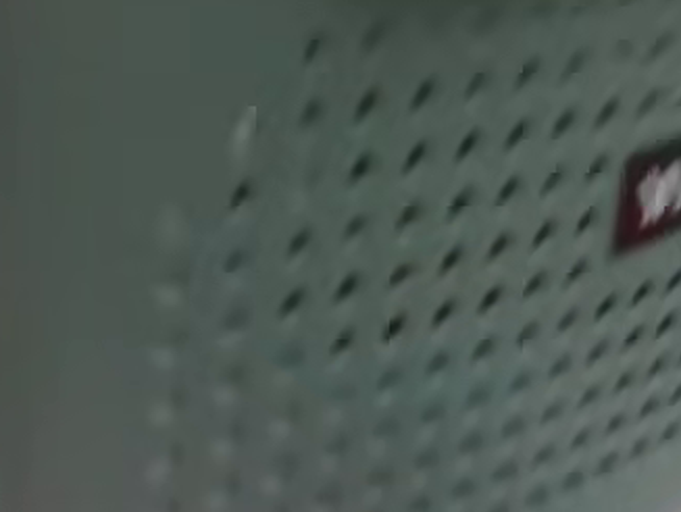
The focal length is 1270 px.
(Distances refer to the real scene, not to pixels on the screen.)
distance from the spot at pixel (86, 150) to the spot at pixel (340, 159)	1.6 inches
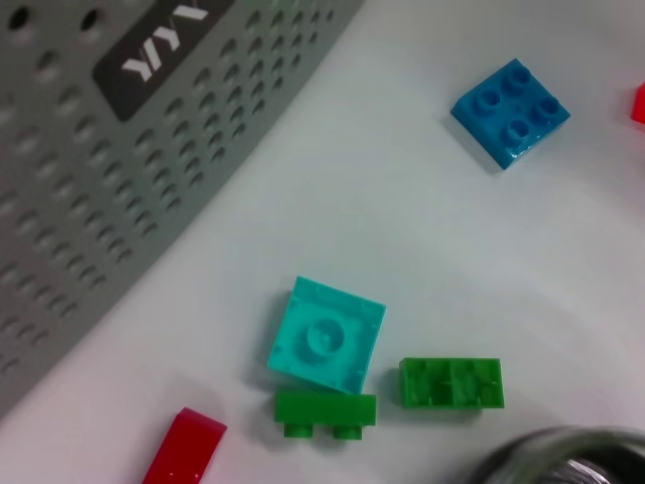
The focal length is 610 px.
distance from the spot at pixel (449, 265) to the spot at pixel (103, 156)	5.3 inches
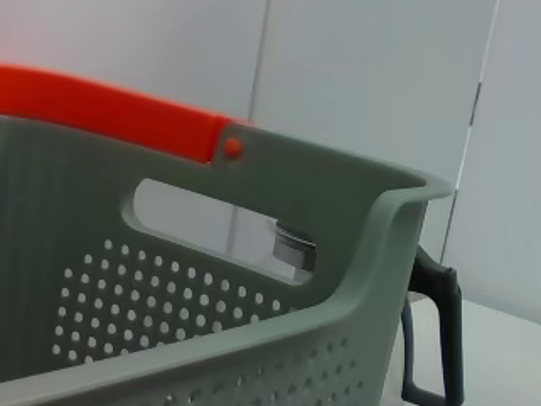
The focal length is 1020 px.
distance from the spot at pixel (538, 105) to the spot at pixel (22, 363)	23.8 inches
